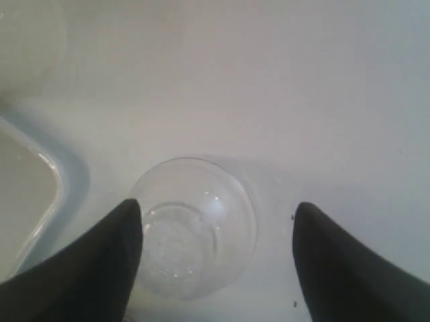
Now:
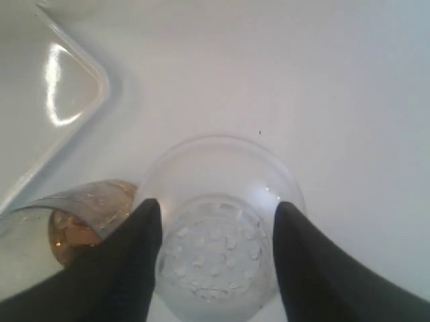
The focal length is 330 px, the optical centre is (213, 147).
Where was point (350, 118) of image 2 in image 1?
[423, 175]
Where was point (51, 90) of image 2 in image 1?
out of view
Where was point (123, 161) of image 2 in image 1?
hidden
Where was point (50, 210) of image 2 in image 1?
out of view
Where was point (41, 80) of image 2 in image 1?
out of view
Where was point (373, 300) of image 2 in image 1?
on the gripper
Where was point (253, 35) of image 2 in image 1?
[253, 72]
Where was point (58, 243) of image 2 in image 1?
out of view
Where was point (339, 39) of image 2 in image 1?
[387, 56]
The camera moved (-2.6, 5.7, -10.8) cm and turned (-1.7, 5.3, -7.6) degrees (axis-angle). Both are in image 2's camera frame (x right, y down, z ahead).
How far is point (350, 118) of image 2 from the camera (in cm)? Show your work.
In image 1: (423, 175)
Lens distortion: small
Corrected for the turn = (423, 175) rotated by (1.7, -5.3, 7.6) degrees = (377, 188)
Shift in y = 188 - 118 = 70 px
Pixels from centre = 188 - 147 = 41 px
Depth = (focal length × move down - pixels from centre × move ahead) / shift = (330 × 5.7 - 41 × (-10.8)) / 70 = (1881 - (-442.8)) / 70 = 2323.8 / 70 = 33.2 cm
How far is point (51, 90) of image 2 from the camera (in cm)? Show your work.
In image 1: out of view, so can't triangulate
Depth ≈ 33.8 cm
